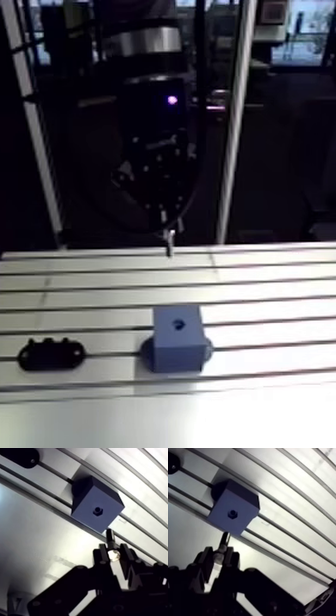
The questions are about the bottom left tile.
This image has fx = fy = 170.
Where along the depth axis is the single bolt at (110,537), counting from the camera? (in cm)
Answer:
19.4
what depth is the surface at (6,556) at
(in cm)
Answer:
45.9
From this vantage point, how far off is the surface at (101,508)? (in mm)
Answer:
319
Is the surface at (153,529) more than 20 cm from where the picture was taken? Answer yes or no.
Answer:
Yes.
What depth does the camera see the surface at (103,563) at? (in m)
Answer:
0.134
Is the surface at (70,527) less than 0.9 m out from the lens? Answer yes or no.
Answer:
Yes.
